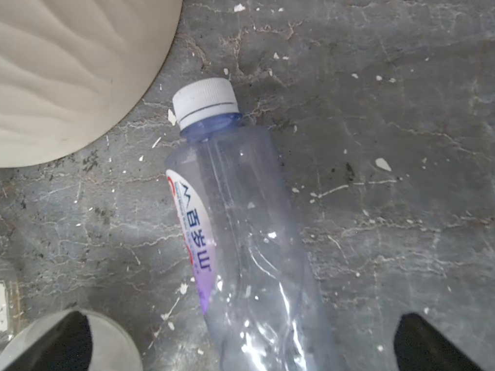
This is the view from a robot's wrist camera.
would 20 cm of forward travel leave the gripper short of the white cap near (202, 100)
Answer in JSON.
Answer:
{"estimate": false}
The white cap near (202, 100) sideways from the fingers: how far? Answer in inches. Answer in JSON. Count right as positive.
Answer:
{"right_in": -0.7}
